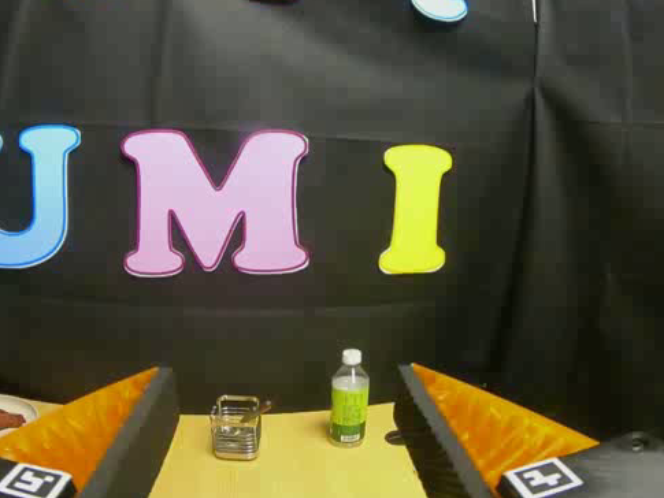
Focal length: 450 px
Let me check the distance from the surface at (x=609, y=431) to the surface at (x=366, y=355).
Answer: 59.2 centimetres
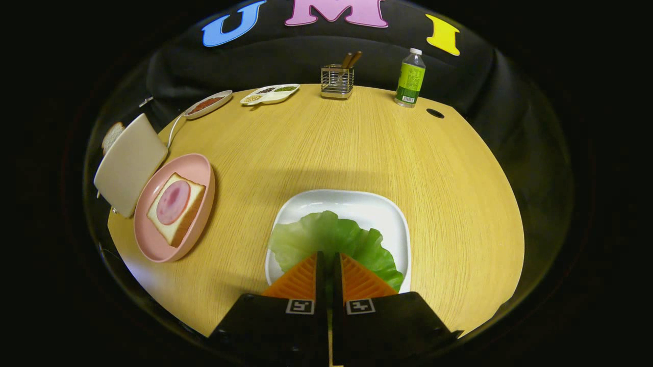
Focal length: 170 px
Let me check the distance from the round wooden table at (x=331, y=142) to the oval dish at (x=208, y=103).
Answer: 55.3 centimetres
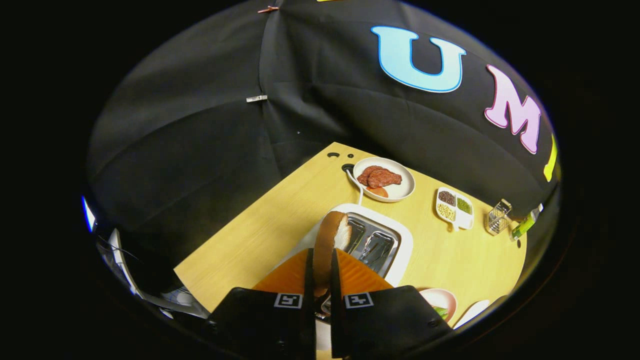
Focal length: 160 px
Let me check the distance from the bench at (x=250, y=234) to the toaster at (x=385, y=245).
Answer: 30.8 centimetres
